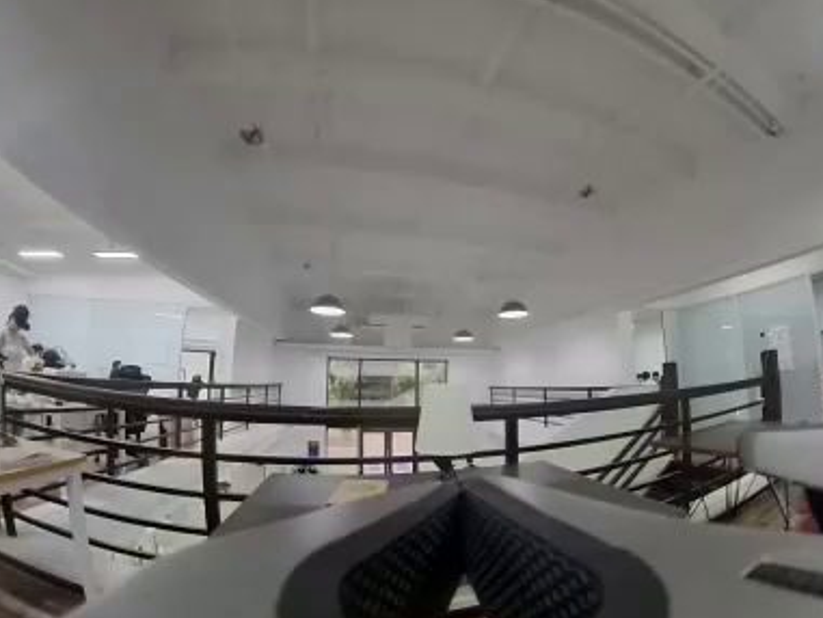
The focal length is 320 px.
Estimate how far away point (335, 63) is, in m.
2.069
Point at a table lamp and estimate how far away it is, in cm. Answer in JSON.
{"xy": [448, 422], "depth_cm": 76.7}
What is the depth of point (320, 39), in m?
1.839
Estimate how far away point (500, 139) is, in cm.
299.3
